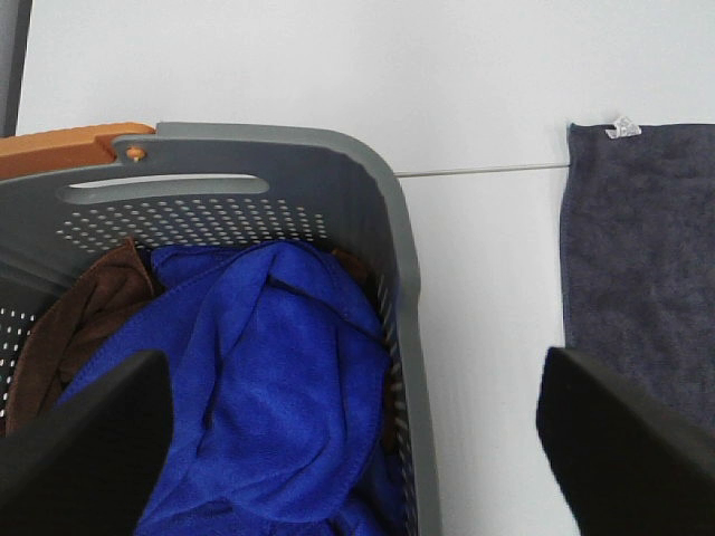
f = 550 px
the brown cloth at (79, 324) offset left or right - Left 0.182m
distance from fingertips to the blue cloth at (256, 369) - 0.244m
depth at the brown cloth at (79, 324) - 0.374m
